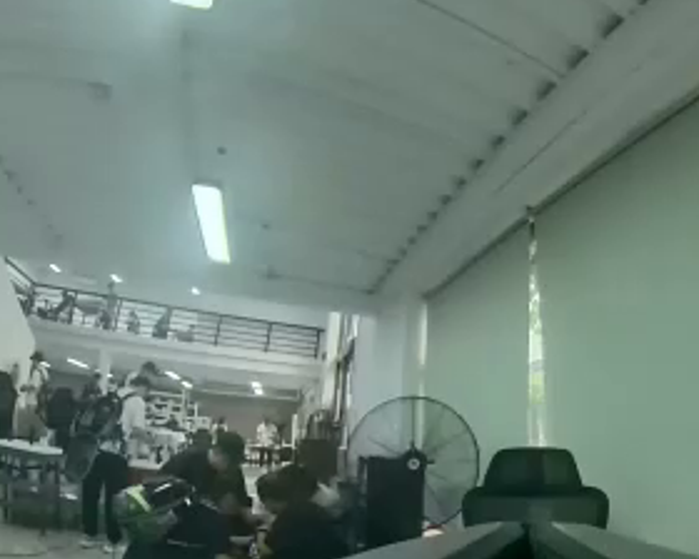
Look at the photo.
[request] At what distance from the camera does the spot at pixel (380,26) appear, in m?
[reply] Around 1.74m.
[request] Is the spot at pixel (420,118) less than 0.9m from the camera? Answer yes or no.
[reply] No.
[request] How far is the spot at pixel (395,293) from me, looking through this camera, in m?
[reply] Around 4.20m.
[request] Estimate depth: the spot at pixel (385,497). (in m)
[reply] Around 2.31m.
[request] Estimate how far from the lens the spot at pixel (620,358) is. (in m)
[reply] Around 1.31m.
[request] Which is the closer of the two, the spot at pixel (515,1) or the spot at pixel (450,355)?
[reply] The spot at pixel (515,1).
